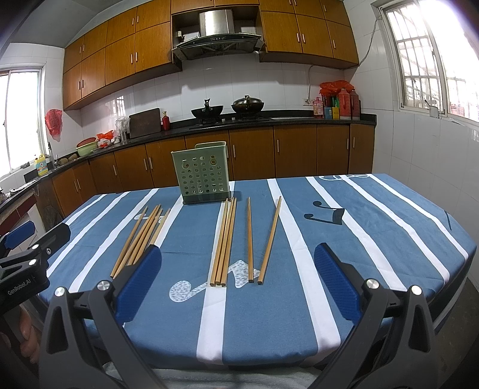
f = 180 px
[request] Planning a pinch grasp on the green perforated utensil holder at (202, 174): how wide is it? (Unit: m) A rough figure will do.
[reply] 0.13 meters
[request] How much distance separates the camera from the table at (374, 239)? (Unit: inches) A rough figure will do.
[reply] 11 inches
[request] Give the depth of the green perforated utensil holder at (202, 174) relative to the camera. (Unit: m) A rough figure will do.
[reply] 0.44 meters
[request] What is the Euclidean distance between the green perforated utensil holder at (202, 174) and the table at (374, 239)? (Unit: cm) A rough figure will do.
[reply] 41 centimeters
